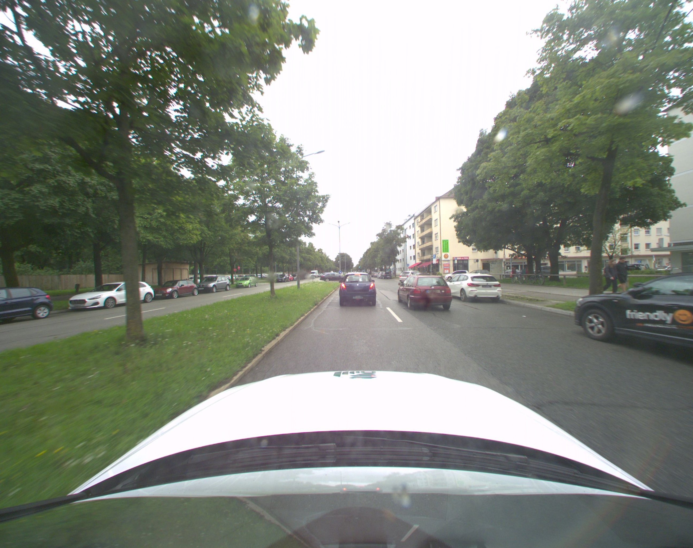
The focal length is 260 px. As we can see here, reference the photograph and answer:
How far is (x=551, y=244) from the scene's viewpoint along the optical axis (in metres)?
20.2

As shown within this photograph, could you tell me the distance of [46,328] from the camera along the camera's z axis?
8452mm

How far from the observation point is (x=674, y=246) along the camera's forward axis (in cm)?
2250

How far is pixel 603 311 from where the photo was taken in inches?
221

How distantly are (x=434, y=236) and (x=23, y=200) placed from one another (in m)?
52.1

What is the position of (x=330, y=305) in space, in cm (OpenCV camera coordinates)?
(-95, 147, 1183)

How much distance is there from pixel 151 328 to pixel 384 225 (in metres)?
54.6

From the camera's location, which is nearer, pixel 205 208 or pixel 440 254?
pixel 205 208

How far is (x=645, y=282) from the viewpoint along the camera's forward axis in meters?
4.97

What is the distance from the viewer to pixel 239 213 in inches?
469

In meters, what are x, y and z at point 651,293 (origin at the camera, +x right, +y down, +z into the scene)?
(5.55, 0.38, 4.79)

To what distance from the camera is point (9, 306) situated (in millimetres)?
10275

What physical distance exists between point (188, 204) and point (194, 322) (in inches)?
128

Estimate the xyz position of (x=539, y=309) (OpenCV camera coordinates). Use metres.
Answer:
(7.54, 1.46, 10.36)

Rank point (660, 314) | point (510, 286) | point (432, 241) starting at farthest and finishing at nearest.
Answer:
1. point (432, 241)
2. point (510, 286)
3. point (660, 314)

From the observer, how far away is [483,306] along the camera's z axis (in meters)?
11.3

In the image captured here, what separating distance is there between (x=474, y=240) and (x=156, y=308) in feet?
92.6

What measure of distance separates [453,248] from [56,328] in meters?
49.4

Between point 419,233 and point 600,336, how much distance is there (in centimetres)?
6025

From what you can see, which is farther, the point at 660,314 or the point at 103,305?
the point at 103,305

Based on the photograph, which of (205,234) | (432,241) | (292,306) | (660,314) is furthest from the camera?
(432,241)

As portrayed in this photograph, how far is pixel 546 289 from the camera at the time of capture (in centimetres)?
1605

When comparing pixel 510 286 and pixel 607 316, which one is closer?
pixel 607 316
